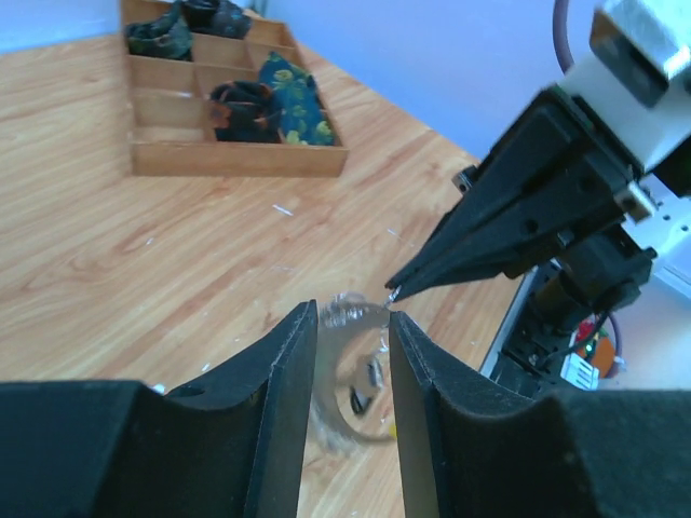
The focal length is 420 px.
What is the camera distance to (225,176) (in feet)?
1.714

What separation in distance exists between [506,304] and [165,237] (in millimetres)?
414

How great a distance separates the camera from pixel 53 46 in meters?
0.574

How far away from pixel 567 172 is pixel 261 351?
0.166 meters

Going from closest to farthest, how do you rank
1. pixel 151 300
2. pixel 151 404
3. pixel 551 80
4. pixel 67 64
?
1. pixel 151 404
2. pixel 151 300
3. pixel 67 64
4. pixel 551 80

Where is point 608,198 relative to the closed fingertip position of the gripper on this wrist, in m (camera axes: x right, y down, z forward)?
(0.115, -0.047, 0.037)

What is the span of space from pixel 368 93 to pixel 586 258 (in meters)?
0.500

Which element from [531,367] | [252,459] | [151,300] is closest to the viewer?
[252,459]

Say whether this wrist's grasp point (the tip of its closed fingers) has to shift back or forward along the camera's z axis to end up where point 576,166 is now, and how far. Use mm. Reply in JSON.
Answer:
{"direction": "forward", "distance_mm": 41}

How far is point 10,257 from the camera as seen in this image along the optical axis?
0.376 meters

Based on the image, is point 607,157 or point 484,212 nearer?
point 607,157

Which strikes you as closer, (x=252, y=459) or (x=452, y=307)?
(x=252, y=459)

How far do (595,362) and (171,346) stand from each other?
49.6cm

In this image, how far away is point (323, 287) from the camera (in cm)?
46.6

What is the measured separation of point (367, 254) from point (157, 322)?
248 mm

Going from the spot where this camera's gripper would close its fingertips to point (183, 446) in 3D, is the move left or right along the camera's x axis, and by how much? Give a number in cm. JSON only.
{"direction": "left", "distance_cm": 1.7}

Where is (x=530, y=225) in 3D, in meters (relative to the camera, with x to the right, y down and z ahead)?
(0.090, -0.019, 0.212)

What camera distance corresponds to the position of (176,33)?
55.9cm

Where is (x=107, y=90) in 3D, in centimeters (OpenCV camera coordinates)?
(-32.6, -23.0, 55.5)

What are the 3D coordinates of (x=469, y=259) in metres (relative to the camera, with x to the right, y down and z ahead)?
(0.062, -0.002, 0.223)

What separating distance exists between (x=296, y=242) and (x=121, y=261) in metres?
0.183

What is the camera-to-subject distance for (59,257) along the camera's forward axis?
1.282ft

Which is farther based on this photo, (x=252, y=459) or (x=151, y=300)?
(x=151, y=300)

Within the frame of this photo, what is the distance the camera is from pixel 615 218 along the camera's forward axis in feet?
0.707

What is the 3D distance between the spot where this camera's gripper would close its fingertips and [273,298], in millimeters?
300

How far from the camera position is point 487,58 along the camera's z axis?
2.302 ft

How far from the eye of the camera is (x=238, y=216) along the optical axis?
49.1 centimetres
